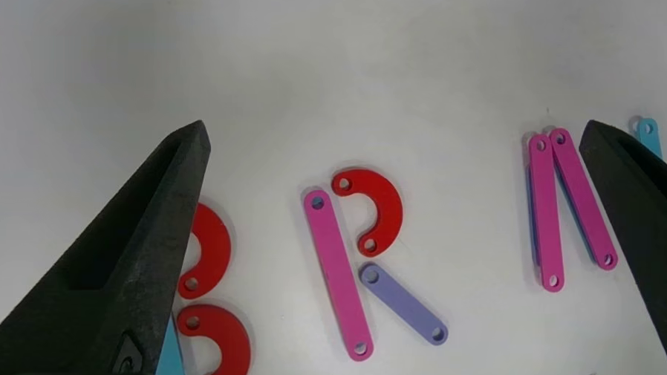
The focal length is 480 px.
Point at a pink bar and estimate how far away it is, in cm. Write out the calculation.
Location: (318, 207)
Edges: (313, 189), (363, 359)
Size in the image = √((363 - 313)² + (359 - 189)²) = 177 px
Physical size ≈ 13.4 cm
Distance from the camera = focal length × physical size / size in the image = 480 × 13.4 / 177 = 36.3 cm
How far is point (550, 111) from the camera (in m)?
0.41
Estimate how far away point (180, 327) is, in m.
0.33
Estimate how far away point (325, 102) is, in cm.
37.0
